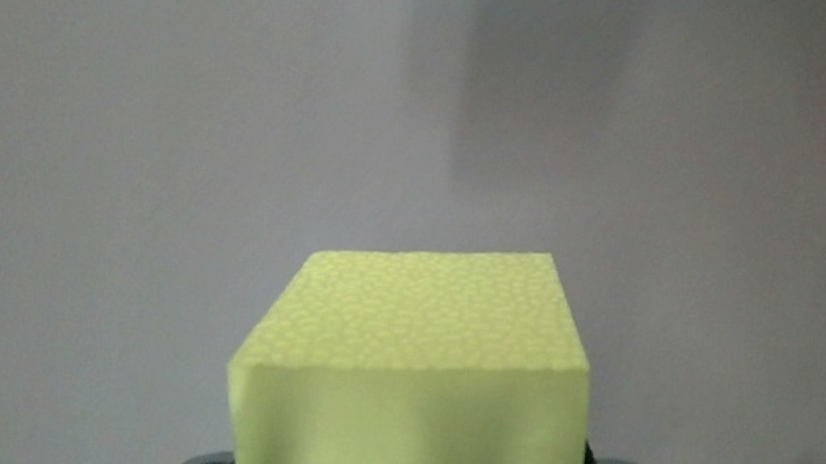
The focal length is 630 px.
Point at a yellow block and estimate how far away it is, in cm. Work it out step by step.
Position in the image: (408, 388)
Edges: (233, 420), (585, 420)
Size in the image = 585 - 233 = 352 px
Actual size ≈ 5.9 cm
Distance from the camera = focal length · actual size / size in the image = 630 · 5.9 / 352 = 10.6 cm
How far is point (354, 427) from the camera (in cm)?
10.5
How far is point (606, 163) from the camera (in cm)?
29.0
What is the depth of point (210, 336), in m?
0.31
